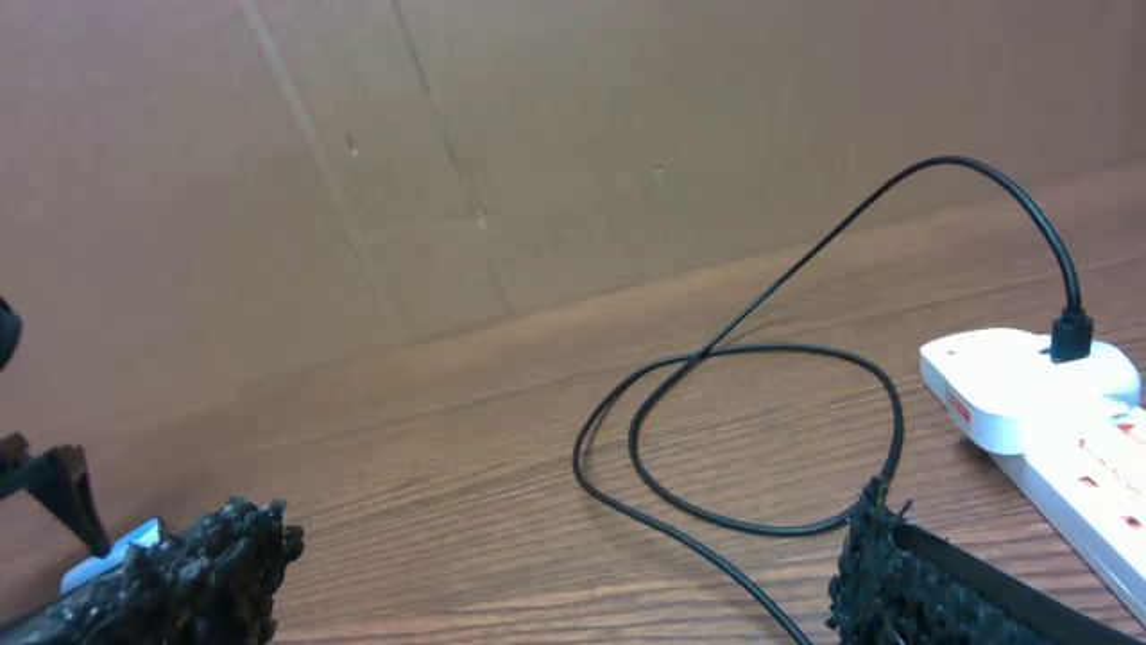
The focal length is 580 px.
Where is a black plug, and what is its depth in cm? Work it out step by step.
Pixel: (1071, 330)
Opposite edges: (1070, 310), (1070, 359)
Apparent size = 359 - 310 = 49 px
True size ≈ 2.3 cm
Depth = focal length * true size / apparent size = 580 * 2.3 / 49 = 27.2 cm
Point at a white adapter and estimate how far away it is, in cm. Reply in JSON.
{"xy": [1048, 412], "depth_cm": 25.9}
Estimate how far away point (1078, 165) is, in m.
0.544
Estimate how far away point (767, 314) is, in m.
0.497
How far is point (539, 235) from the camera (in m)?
0.622
